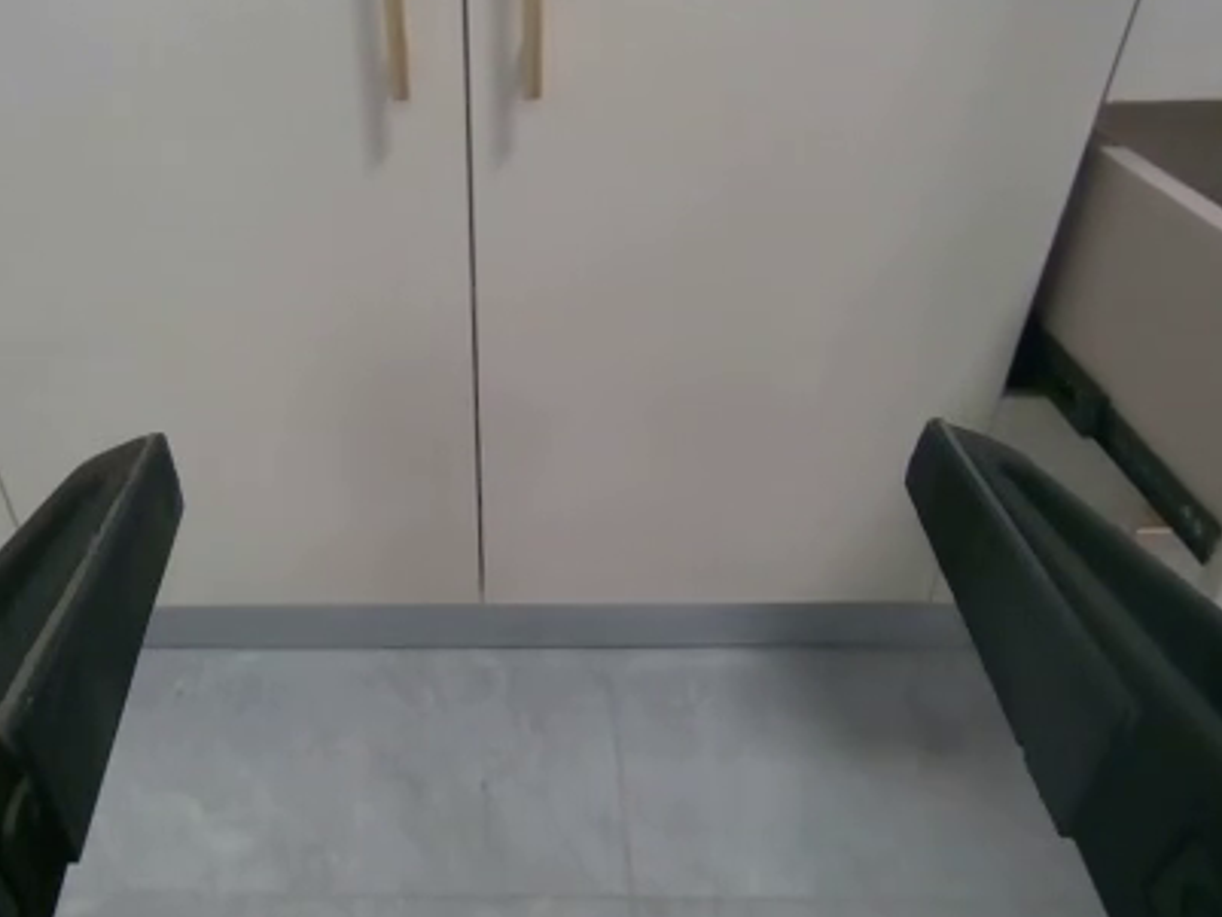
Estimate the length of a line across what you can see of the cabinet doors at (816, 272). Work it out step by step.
Actual size ≈ 40.1 cm
Endpoints: (476, 272), (1037, 272)
Size in the image = 1037 - 476 = 561 px
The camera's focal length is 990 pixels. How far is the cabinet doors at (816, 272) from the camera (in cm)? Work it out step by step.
Depth = focal length × actual size / size in the image = 990 × 40.1 / 561 = 70.8 cm
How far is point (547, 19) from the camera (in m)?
0.601
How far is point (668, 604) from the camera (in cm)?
98.0
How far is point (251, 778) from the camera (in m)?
0.909
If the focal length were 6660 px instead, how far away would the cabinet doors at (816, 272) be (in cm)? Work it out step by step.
Depth = focal length × actual size / size in the image = 6660 × 40.1 / 561 = 476.1 cm
